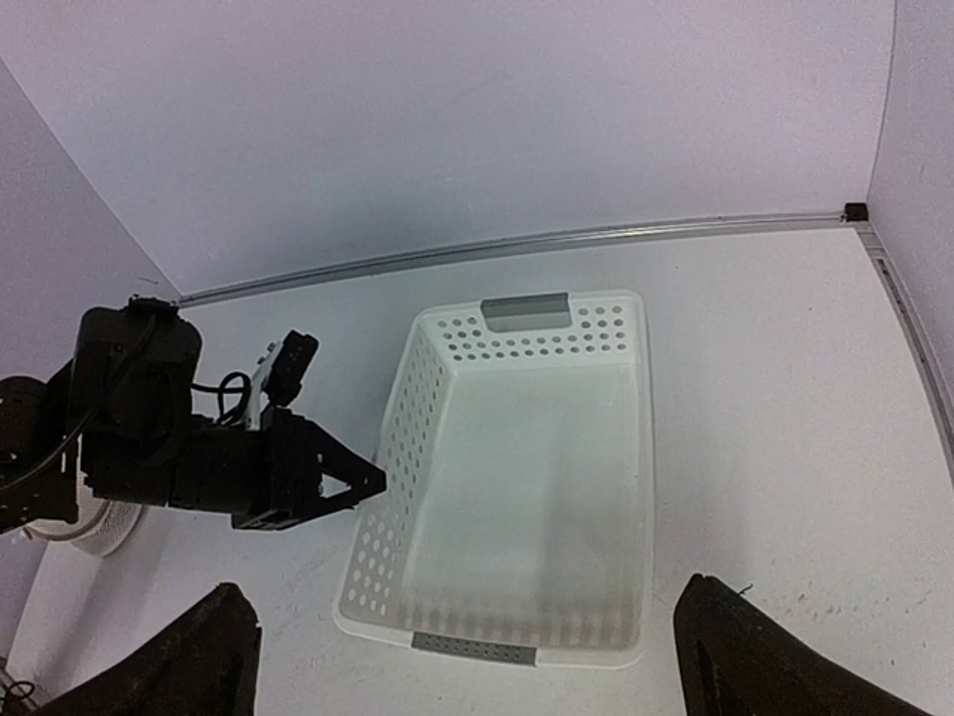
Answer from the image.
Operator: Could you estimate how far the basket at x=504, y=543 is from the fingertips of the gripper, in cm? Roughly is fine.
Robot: 32 cm
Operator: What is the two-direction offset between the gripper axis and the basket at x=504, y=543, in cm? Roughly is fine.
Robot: 3 cm to the right, 22 cm down
